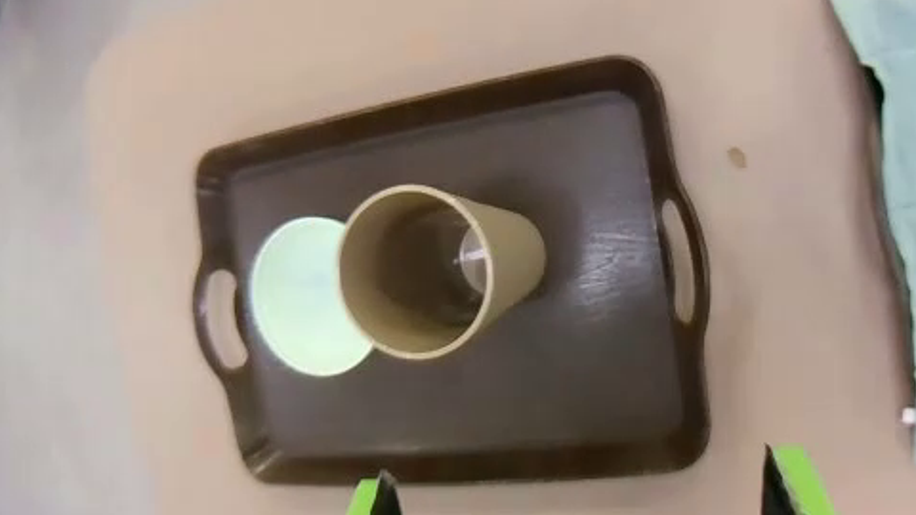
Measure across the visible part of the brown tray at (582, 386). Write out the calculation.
True size ~ 28.4 cm
Edge pixels: (426, 95), (474, 480)
Size in pixels = sqrt((474 - 426)**2 + (480 - 95)**2) = 388 px
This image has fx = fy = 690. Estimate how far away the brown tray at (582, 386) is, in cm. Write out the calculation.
Depth = focal length * true size / size in pixels = 690 * 28.4 / 388 = 50.5 cm
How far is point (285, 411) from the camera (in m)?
0.545
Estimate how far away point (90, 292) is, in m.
1.711
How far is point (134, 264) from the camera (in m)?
0.586
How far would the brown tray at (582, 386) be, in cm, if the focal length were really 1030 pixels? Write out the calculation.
Depth = focal length * true size / size in pixels = 1030 * 28.4 / 388 = 75.4 cm
